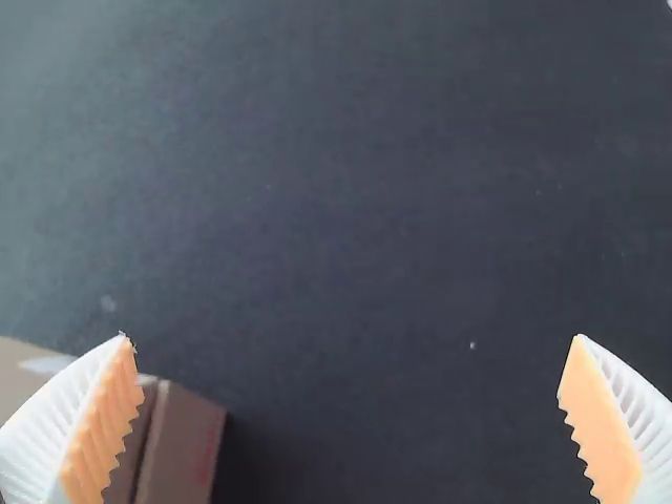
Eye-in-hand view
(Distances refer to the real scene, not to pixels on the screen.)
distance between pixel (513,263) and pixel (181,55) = 381 mm
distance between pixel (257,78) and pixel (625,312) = 361 mm
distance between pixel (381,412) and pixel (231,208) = 192 mm
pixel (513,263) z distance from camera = 373 mm
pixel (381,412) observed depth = 349 mm
